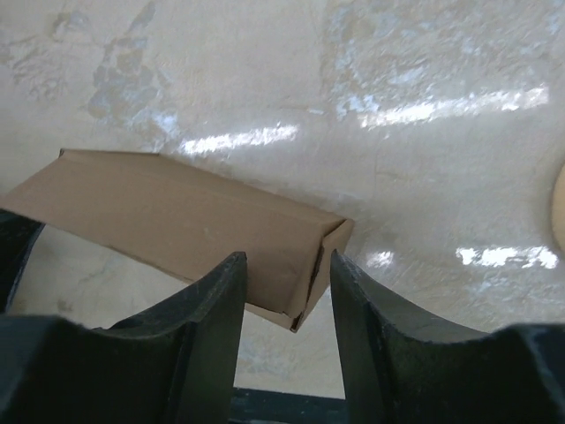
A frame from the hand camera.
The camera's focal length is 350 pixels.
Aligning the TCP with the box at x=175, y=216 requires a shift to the left.
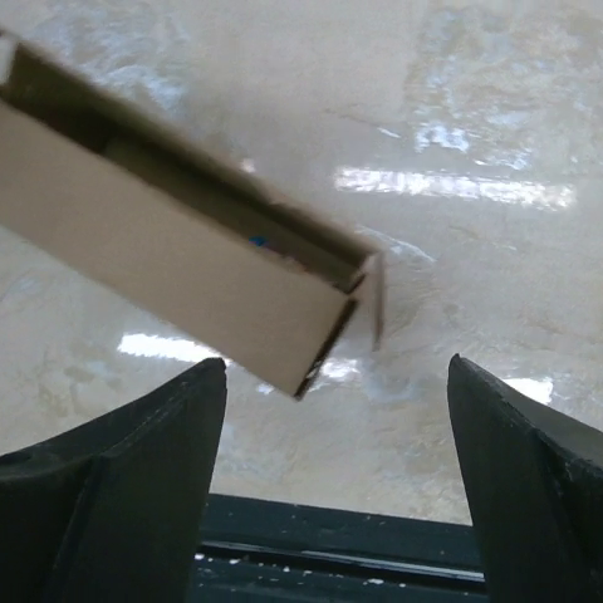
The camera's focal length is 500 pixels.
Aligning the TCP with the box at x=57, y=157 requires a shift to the left.
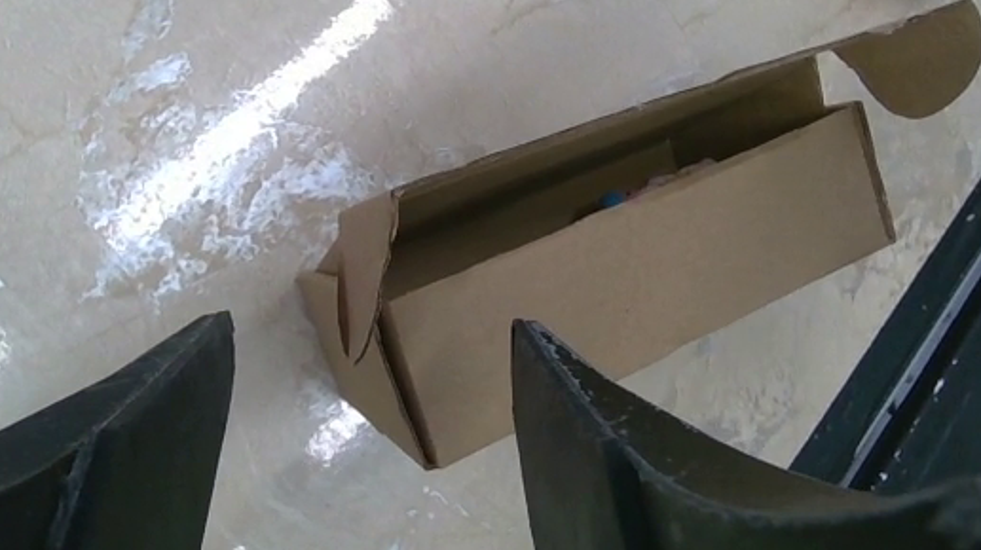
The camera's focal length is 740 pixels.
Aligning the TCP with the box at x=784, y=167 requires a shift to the right.
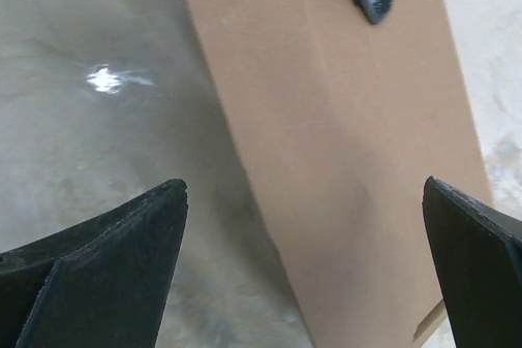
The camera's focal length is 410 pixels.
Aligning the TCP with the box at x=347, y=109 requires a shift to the right.
